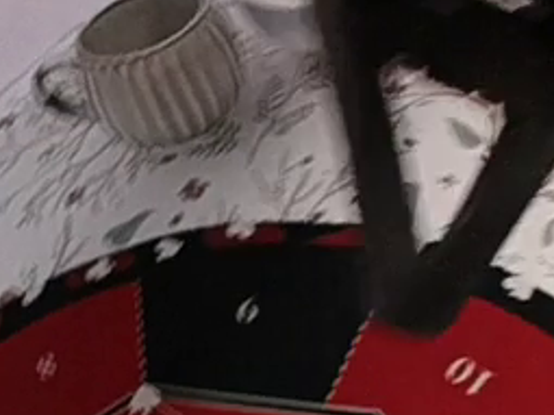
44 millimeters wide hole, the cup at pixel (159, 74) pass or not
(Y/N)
N
